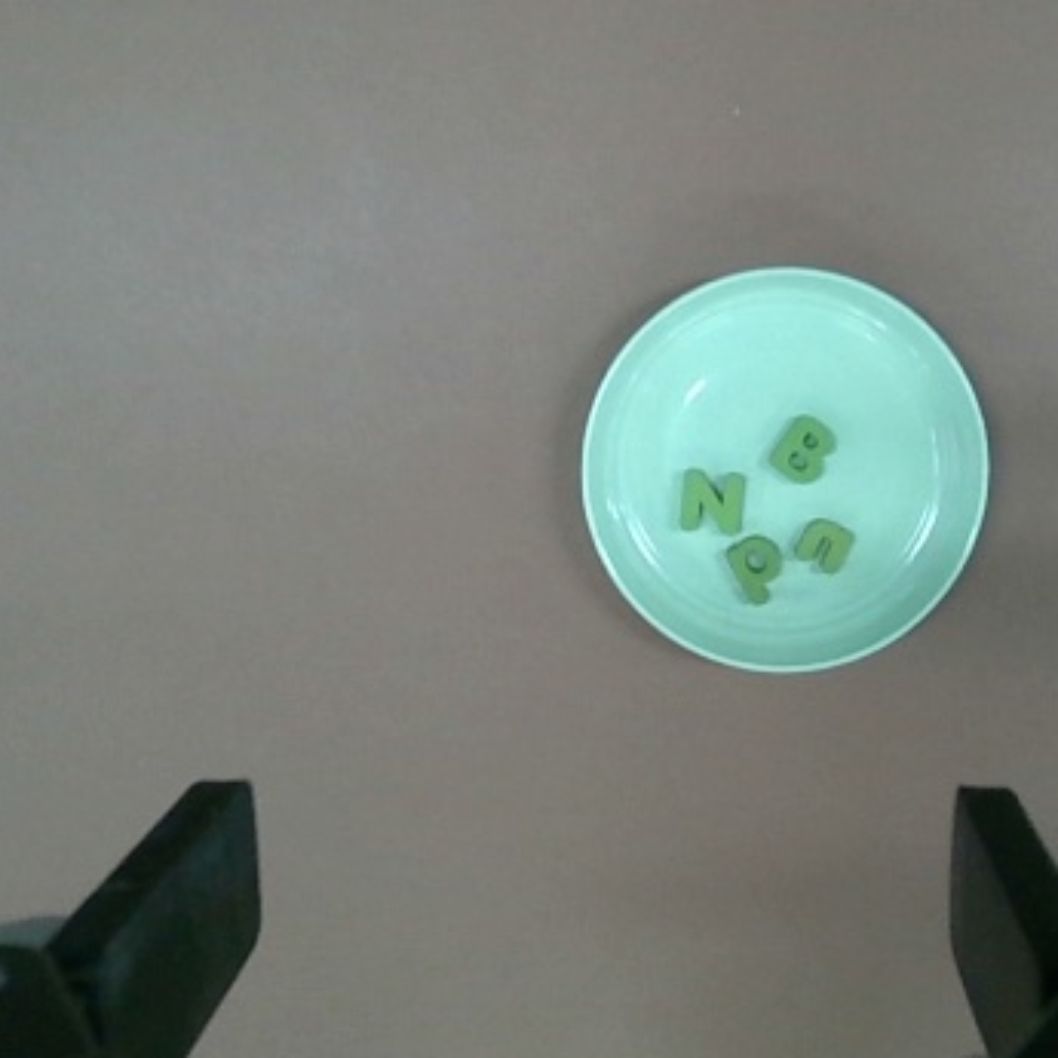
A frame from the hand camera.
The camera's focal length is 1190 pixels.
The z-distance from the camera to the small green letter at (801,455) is 59.8 cm.
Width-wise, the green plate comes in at 19.9 cm.
